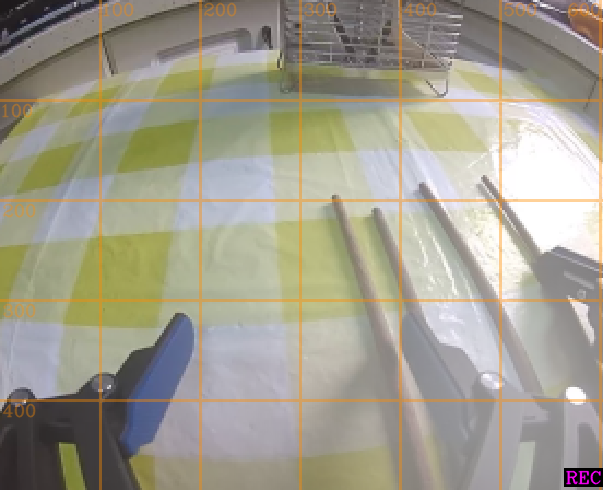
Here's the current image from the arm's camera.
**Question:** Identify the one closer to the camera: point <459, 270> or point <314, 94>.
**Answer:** point <459, 270>

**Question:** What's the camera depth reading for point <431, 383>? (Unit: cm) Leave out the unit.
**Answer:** 8.8

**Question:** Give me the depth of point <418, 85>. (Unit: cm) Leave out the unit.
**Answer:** 28.3

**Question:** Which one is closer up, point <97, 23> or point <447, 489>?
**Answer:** point <447, 489>

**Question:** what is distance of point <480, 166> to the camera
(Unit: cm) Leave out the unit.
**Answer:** 20.6

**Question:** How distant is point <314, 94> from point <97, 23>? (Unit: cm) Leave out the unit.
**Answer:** 32.2

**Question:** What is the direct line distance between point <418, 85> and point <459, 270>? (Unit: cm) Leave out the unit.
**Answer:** 22.1

